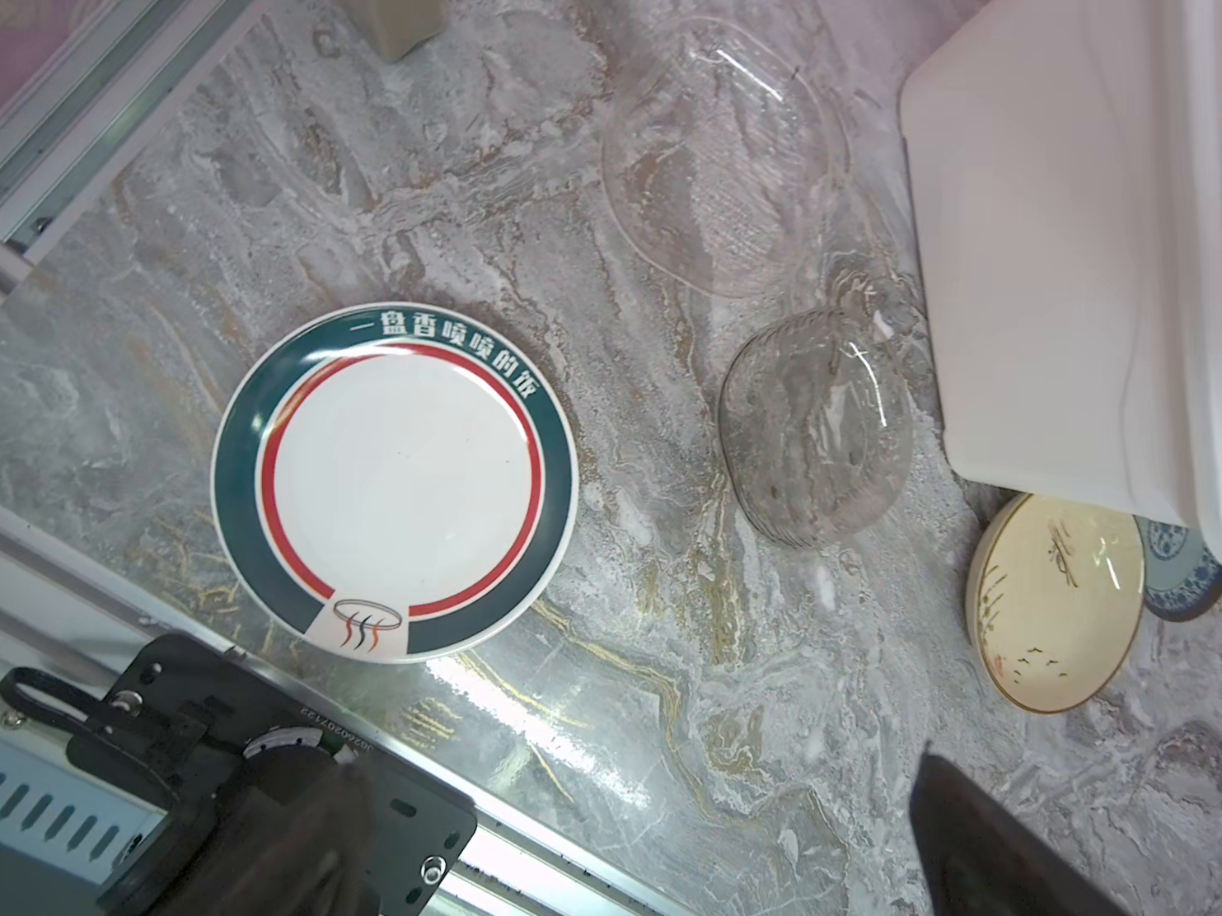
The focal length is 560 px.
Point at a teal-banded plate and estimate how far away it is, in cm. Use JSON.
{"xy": [393, 471], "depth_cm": 30.9}
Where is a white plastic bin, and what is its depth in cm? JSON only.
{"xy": [1172, 152], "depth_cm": 23.5}
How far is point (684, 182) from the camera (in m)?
0.349
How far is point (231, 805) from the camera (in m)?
0.201
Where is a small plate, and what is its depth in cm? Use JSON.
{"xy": [1057, 560], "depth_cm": 46.3}
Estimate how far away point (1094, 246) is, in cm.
28.1
